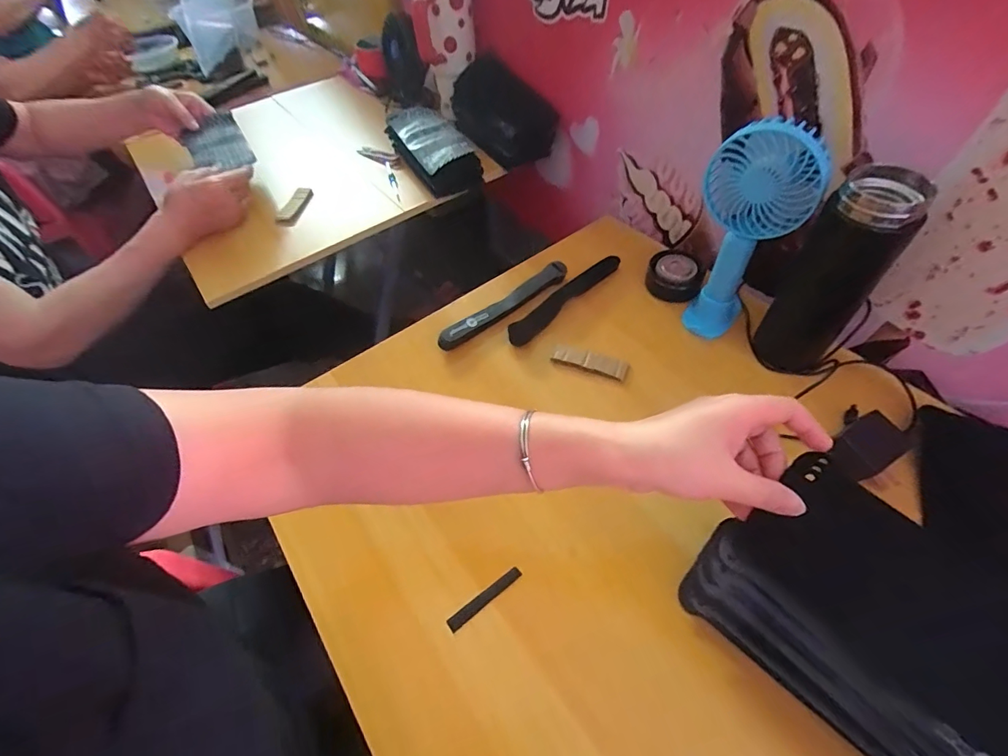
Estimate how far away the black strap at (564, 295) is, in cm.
55.8
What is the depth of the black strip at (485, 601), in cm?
36.8
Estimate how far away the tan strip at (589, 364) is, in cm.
50.3
